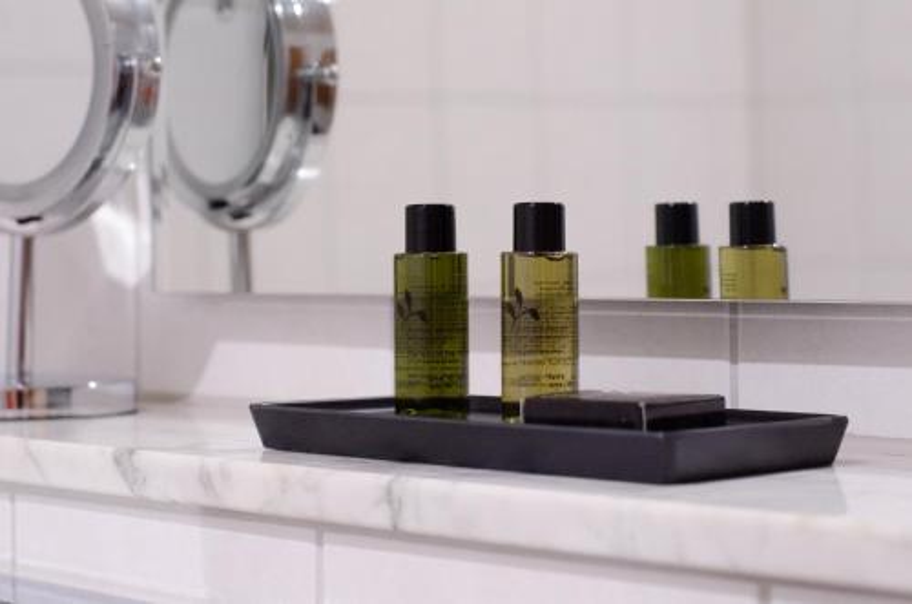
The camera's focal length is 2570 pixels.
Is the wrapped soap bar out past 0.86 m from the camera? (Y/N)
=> Y
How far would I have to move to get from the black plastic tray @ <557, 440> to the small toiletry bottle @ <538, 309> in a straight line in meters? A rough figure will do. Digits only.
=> 0.1
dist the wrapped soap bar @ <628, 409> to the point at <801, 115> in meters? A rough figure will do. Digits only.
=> 0.2
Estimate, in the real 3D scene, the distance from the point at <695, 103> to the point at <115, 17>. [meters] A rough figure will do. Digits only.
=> 0.4
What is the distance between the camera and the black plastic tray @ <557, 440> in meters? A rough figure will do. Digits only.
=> 1.1
